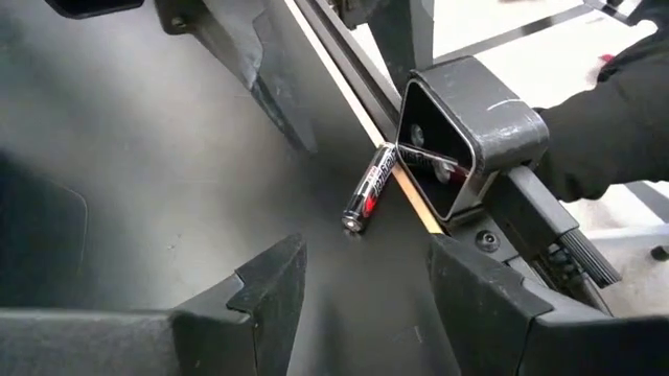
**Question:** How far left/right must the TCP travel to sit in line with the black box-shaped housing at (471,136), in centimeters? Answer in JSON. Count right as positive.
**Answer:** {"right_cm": 2.8}

